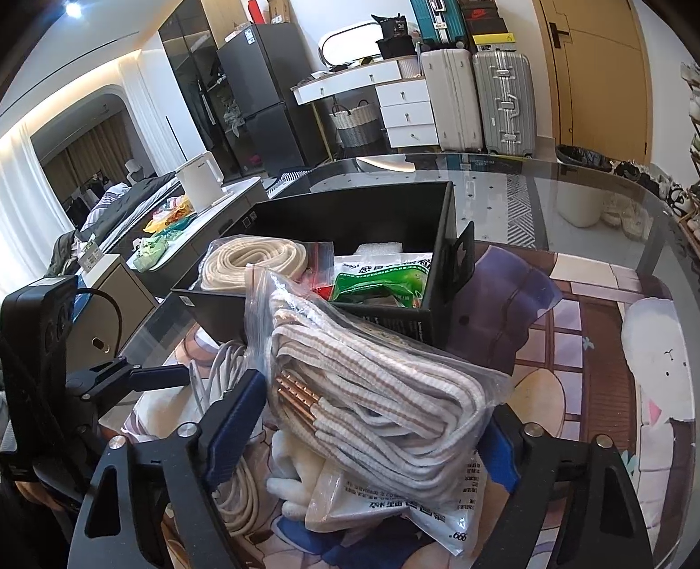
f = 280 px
depth check: the surface at [579, 366] beyond the surface at [160, 160]?
A) No B) Yes
=> A) No
does the surface at [321, 78] sit closer to the lens than the surface at [240, 174] does
A) Yes B) No
=> A) Yes
What is the distance between the camera and the surface at [237, 176]?
A) 8.8 ft B) 39.7 ft C) 24.0 ft D) 14.5 ft
=> A) 8.8 ft
Between the surface at [207, 257] and the surface at [507, 470], which is further from where the shot was taken?
A) the surface at [507, 470] B) the surface at [207, 257]
=> B) the surface at [207, 257]
What's the spatial distance between the surface at [507, 470] and the surface at [237, 176]?
A) 2.8 ft B) 5.4 ft C) 20.2 ft D) 10.4 ft
=> D) 10.4 ft
Measure the surface at [207, 257] to the surface at [321, 78], straight line.
A) 14.1 ft B) 6.4 ft
=> B) 6.4 ft
Estimate how far the surface at [579, 366] lies from the surface at [160, 160] in the physical scene.
A) 12.6 ft B) 17.8 ft
=> A) 12.6 ft
